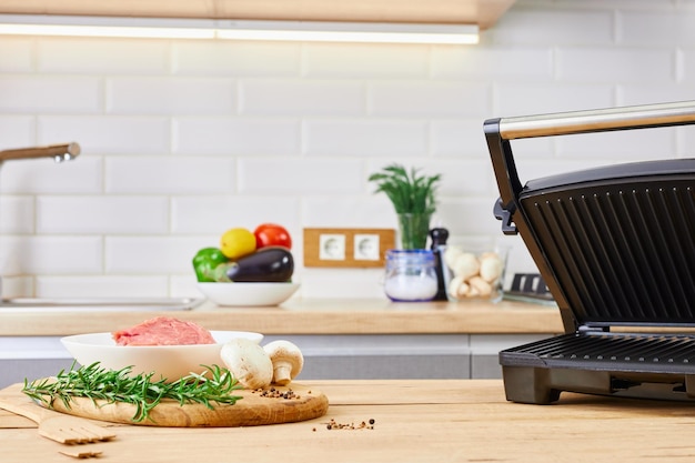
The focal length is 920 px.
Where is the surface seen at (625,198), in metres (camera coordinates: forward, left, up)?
(1.04, -0.31, 0.04)

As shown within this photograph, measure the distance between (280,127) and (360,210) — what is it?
1.10 feet

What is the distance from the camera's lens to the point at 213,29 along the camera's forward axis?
256 centimetres

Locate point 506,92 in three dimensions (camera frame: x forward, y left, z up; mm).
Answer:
(2736, -474, 413)

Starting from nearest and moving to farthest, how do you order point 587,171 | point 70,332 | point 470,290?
point 587,171
point 70,332
point 470,290

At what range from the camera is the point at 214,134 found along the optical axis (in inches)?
104

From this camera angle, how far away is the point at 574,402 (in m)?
1.06

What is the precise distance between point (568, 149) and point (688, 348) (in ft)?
5.82

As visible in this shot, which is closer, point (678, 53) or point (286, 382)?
point (286, 382)

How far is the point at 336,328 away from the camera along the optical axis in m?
2.07

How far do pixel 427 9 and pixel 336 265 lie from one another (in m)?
0.76

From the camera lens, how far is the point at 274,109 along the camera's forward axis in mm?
2664

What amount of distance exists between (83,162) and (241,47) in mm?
559

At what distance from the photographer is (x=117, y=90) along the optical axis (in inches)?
104

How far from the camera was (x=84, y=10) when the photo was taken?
249 centimetres

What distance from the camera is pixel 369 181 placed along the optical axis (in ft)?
8.80

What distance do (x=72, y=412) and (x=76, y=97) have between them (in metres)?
1.84

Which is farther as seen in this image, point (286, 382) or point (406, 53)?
point (406, 53)

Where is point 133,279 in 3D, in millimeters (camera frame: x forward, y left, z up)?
(2615, 607, -136)

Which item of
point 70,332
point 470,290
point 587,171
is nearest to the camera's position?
point 587,171

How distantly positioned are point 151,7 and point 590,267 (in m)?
1.69

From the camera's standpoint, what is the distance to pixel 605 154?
277cm

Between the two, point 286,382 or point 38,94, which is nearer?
point 286,382
